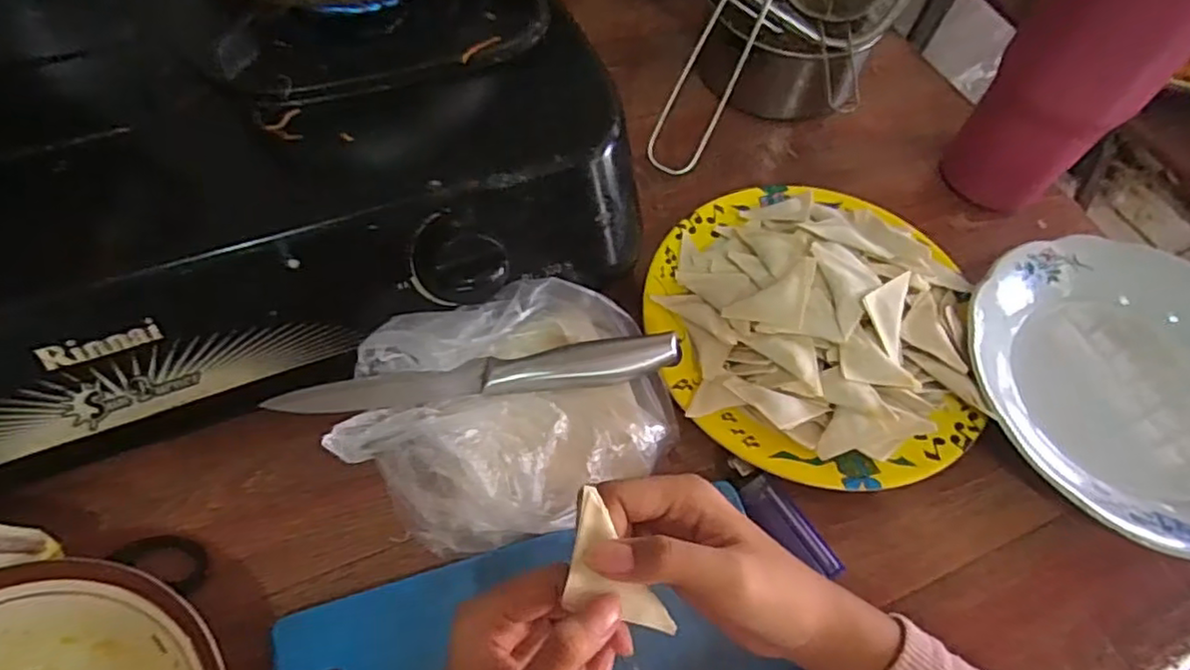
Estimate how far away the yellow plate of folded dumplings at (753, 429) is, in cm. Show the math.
Edge pixels: (648, 272), (959, 272)
Physical size across the view ~ 19.3 cm
Size in the image = 959 - 648 = 311 px
Focal length ~ 650 px
Depth = focal length * physical size / size in the image = 650 * 19.3 / 311 = 40.3 cm
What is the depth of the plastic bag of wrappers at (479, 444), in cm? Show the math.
Edge pixels: (344, 463), (658, 375)
Physical size across the view ~ 17.2 cm
Size in the image = sqrt((658 - 344)**2 + (463 - 375)**2) = 326 px
Depth = focal length * physical size / size in the image = 650 * 17.2 / 326 = 34.3 cm
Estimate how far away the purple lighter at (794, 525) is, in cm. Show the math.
Edge pixels: (728, 461), (841, 574)
Physical size across the view ~ 8.8 cm
Size in the image = sqrt((841 - 728)**2 + (574 - 461)**2) = 160 px
Depth = focal length * physical size / size in the image = 650 * 8.8 / 160 = 35.8 cm
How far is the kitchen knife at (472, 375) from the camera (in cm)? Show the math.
Edge pixels: (267, 409), (681, 351)
Physical size across the view ~ 23.0 cm
Size in the image = sqrt((681 - 267)**2 + (409 - 351)**2) = 418 px
Depth = focal length * physical size / size in the image = 650 * 23.0 / 418 = 35.8 cm
